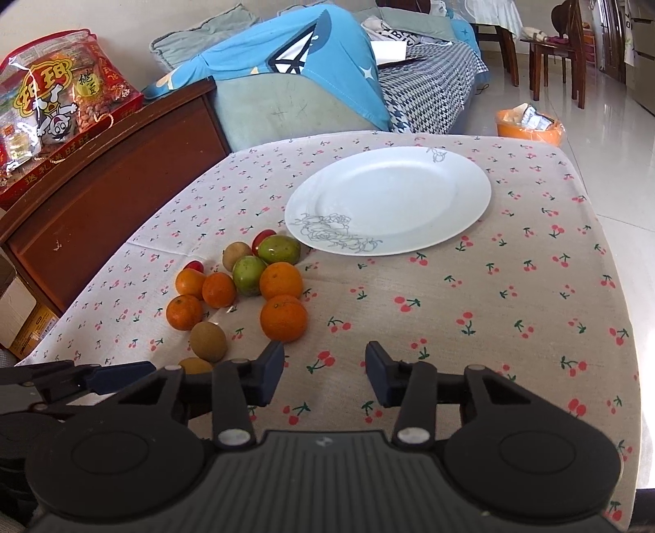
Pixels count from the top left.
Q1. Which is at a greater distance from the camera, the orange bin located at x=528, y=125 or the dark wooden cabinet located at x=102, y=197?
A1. the orange bin

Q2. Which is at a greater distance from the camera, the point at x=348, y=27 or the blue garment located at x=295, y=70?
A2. the blue garment located at x=295, y=70

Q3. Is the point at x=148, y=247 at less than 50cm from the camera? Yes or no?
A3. yes

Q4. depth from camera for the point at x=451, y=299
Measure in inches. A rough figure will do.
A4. 7in

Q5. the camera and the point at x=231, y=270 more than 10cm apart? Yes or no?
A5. yes

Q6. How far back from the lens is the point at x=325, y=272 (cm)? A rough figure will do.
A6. 24cm

